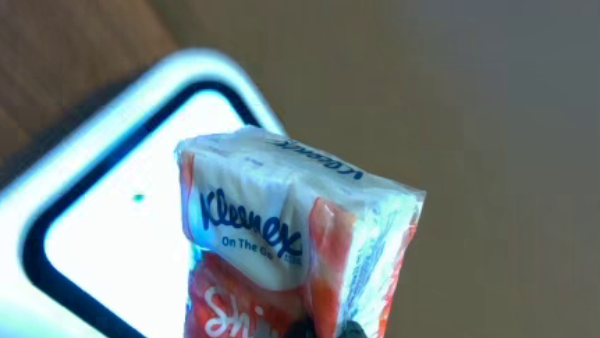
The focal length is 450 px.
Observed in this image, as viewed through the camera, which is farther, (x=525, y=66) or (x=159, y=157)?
(x=525, y=66)

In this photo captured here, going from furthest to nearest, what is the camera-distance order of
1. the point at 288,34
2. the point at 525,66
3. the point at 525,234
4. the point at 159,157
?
the point at 525,234, the point at 288,34, the point at 525,66, the point at 159,157

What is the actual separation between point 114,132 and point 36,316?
0.192 feet

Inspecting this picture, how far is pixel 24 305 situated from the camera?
0.435ft

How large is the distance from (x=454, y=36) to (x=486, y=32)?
1.4 cm

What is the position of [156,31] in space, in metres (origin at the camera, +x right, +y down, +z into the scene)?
(-0.079, -0.076, 0.255)

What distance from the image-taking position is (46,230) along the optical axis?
0.439ft

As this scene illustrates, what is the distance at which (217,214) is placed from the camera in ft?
0.325

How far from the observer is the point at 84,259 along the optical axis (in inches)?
5.56

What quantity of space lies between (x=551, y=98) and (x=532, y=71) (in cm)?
1.6

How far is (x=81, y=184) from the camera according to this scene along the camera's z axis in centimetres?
13.8

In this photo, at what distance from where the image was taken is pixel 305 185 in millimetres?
88

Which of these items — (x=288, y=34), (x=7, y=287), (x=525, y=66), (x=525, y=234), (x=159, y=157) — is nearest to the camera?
(x=7, y=287)

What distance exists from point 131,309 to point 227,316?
6.4 cm

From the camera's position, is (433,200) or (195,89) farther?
(433,200)

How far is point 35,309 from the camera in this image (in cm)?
13.4

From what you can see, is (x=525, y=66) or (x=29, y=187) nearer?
(x=29, y=187)

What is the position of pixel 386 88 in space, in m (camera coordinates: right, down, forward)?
(0.044, -0.041, 0.228)

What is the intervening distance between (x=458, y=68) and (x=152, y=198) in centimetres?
14.4

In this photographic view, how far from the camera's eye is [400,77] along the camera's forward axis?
220 millimetres

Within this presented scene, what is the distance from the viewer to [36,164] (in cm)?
13.6

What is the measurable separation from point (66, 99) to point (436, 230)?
220 mm

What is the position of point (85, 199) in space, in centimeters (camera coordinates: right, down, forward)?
(-6.4, 0.9, 13.9)
